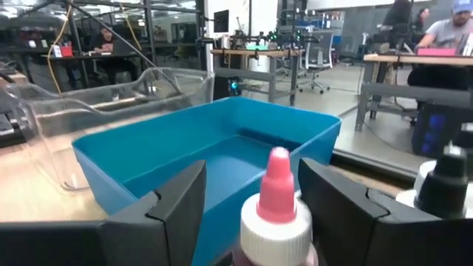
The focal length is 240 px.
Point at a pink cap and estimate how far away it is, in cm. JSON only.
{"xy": [275, 207], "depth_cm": 9.0}
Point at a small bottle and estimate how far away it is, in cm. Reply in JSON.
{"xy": [275, 244], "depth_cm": 8.5}
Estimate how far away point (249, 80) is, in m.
3.675
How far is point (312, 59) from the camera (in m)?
4.039
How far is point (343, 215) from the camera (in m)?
0.072
